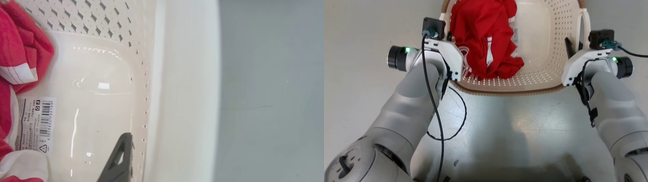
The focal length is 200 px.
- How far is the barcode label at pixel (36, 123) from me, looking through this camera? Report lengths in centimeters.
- Around 17.1 centimetres
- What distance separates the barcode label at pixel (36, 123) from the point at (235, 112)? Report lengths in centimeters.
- Around 19.0 centimetres
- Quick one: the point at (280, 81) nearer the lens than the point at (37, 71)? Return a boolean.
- False
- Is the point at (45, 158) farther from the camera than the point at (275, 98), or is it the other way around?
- The point at (275, 98)
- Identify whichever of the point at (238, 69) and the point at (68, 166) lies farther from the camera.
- The point at (238, 69)
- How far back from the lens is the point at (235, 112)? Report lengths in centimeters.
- Around 21.4 centimetres
